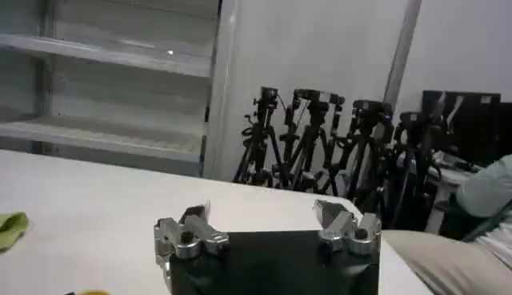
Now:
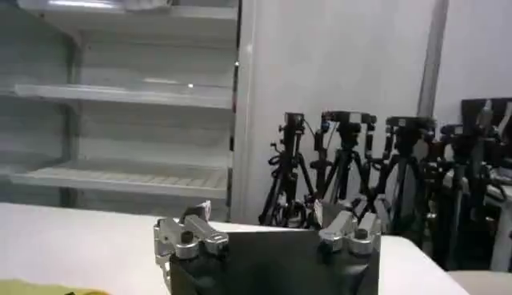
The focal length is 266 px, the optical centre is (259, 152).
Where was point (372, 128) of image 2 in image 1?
[340, 109]
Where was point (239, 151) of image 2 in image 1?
[214, 120]
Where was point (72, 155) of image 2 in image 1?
[45, 111]
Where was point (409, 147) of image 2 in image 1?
[369, 128]
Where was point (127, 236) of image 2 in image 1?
[107, 182]
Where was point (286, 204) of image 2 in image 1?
[254, 172]
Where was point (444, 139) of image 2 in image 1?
[400, 124]
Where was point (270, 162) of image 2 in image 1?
[244, 133]
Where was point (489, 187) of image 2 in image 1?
[430, 168]
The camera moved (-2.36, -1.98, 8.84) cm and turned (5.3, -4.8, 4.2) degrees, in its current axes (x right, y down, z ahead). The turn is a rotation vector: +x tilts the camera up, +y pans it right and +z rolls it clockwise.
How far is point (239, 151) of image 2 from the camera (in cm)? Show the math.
Match in image 1: (214, 120)
Lens distortion: small
Corrected for the turn = (214, 120) rotated by (-5.3, 4.8, -4.2) degrees = (236, 147)
Parallax in y = 147 - 151 = -4 px, too small to triangulate
Depth by eye ≈ 143.5 cm
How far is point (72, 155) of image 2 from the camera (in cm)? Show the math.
Match in image 1: (45, 111)
Lens distortion: small
Corrected for the turn = (45, 111) rotated by (-5.3, 4.8, -4.2) degrees = (79, 151)
Parallax in x = 79 - 72 = 7 px, too small to triangulate
Depth by eye ≈ 142.4 cm
